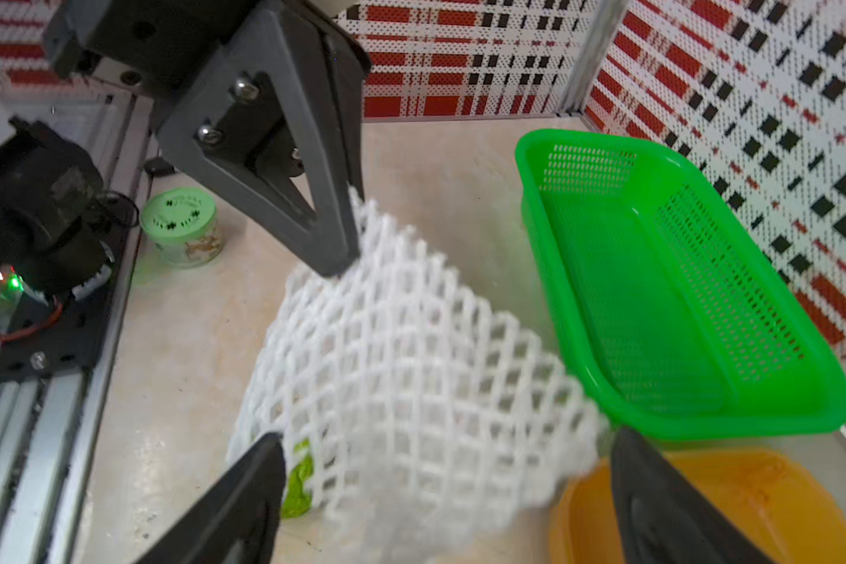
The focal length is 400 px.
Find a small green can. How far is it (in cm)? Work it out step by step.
Position in the image: (177, 217)
Opposite edges: (172, 190), (191, 266)
Apparent span = √((191 − 172)² + (266 − 190)²) = 78 px
Physical span ≈ 7.9 cm
Depth = focal length × physical span / apparent span = 400 × 7.9 / 78 = 40.5 cm
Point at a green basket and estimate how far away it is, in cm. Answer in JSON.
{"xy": [697, 352], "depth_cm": 46.7}
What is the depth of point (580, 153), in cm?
56.7
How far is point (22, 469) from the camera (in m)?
0.303
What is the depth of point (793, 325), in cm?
40.2
